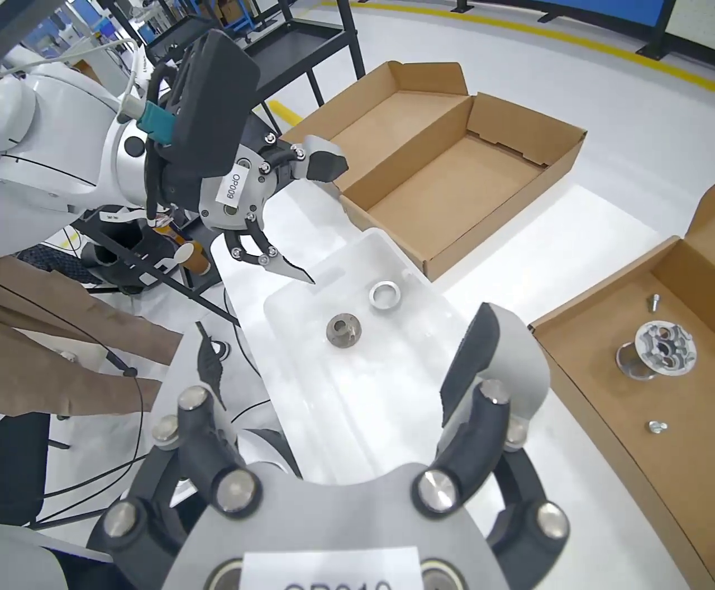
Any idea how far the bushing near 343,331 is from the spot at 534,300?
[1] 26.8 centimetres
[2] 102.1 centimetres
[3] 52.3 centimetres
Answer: [1] 26.8 centimetres
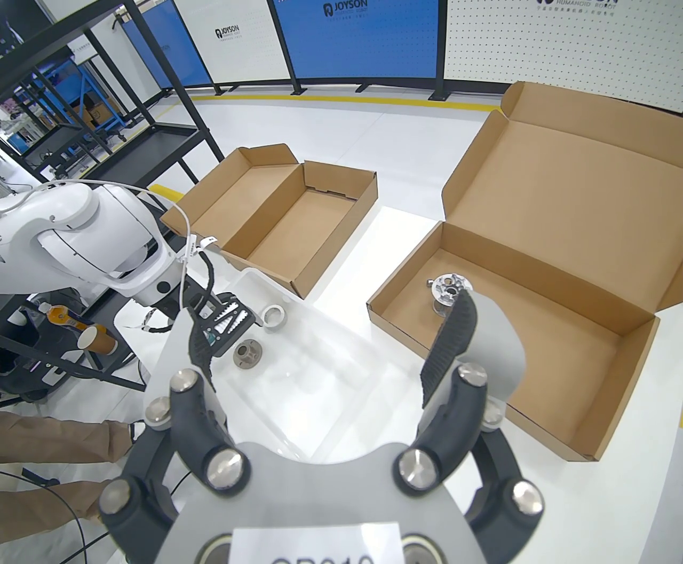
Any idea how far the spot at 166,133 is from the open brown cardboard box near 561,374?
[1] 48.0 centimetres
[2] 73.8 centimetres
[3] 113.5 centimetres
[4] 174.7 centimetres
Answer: [3] 113.5 centimetres
